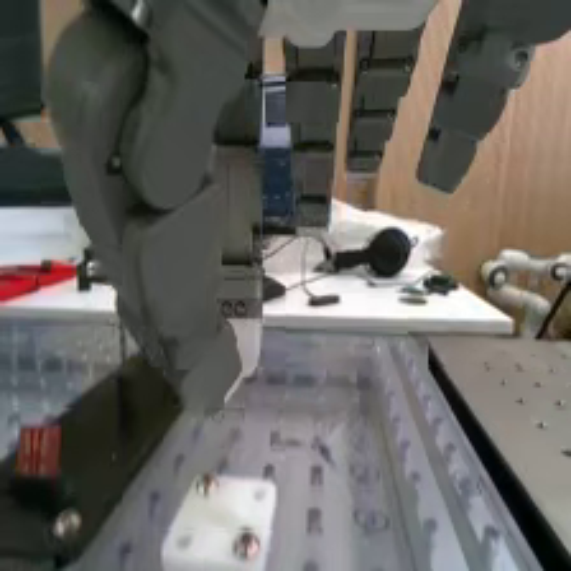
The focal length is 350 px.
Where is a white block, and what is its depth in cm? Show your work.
Position in the image: (212, 541)
Edges: (174, 522), (274, 522)
Size in pixels = 274 - 174 = 100 px
Real size ≈ 4.0 cm
Distance from the camera = focal length · real size / size in pixels = 350 · 4.0 / 100 = 14.0 cm
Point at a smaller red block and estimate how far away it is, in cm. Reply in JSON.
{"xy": [39, 452], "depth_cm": 15.4}
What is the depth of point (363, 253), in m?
0.931
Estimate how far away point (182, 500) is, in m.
0.161
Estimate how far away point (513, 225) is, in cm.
236.6
